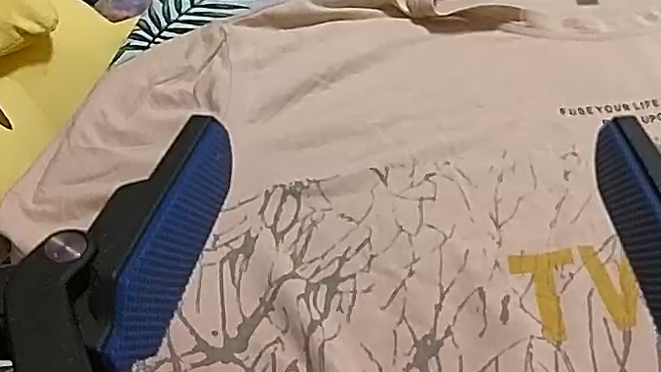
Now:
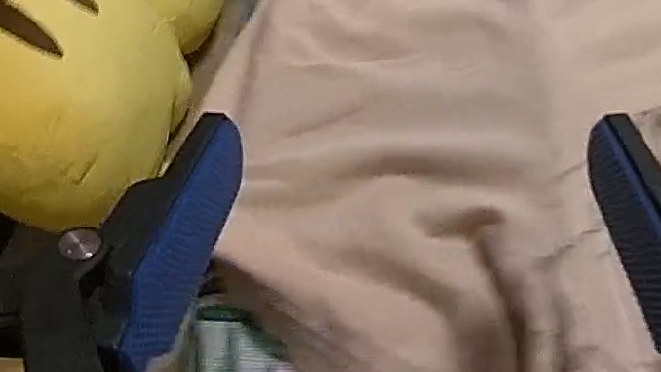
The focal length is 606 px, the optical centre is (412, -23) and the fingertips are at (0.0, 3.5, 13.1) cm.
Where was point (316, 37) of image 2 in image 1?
[98, 131]
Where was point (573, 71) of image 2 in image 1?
[247, 158]
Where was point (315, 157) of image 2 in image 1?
[75, 197]
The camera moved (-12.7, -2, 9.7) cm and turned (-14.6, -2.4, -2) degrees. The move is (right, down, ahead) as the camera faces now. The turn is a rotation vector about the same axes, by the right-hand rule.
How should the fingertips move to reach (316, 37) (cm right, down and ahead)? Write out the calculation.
In image 1: (98, 131)
Lens distortion: too large to triangulate
Estimated depth ≈ 21.5 cm
Right of the camera = (x - centre x) · depth / focal length = (316 - 412) · 21.5 / 606 = -3.4 cm
Down from the camera = (y - centre y) · depth / focal length = (37 - (-23)) · 21.5 / 606 = 2.1 cm
Offset = (right, down, depth) - fingertips = (-3.4, 2.1, 21.5) - (0.0, 3.5, 13.1) = (-3.4, -1.4, 8.4) cm
If I closed now, would that point be between the fingertips? no
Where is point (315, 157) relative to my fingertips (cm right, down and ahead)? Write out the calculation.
In image 1: (75, 197)
Lens distortion: too large to triangulate
Estimated depth ≈ 18.0 cm
Right of the camera ≈ -3.0 cm
Down from the camera ≈ 5.6 cm
Offset = (right, down, depth) - fingertips = (-3.0, 5.6, 18.0) - (0.0, 3.5, 13.1) = (-3.0, 2.1, 4.9) cm
If I closed now, would that point be between the fingertips? no
